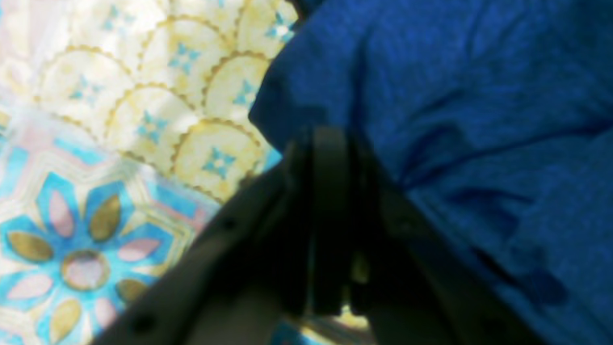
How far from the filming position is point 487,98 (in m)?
0.161

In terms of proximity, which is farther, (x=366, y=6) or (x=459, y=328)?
(x=366, y=6)

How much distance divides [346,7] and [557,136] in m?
0.093

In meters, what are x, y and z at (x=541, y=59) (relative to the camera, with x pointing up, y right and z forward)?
(0.042, 0.087, 0.158)

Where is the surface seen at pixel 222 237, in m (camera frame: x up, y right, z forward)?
(-0.012, -0.015, 0.081)

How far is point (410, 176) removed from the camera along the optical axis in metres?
0.163

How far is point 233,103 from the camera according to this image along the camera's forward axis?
0.558ft

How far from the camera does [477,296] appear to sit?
67mm

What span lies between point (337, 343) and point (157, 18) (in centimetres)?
14.5

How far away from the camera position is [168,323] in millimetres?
63

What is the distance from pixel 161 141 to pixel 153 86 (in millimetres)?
21

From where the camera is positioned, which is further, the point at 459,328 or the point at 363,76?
the point at 363,76

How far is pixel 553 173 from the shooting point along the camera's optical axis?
0.528 ft

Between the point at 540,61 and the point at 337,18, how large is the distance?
7.7 centimetres

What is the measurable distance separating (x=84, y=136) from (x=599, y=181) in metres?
0.195

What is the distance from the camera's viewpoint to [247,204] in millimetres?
91

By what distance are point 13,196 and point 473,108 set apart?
0.579ft

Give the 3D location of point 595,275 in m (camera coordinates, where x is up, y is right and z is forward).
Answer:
(-0.040, 0.112, 0.162)

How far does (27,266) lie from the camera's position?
173mm

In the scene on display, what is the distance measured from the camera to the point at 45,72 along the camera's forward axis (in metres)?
0.168

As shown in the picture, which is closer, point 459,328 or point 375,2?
point 459,328
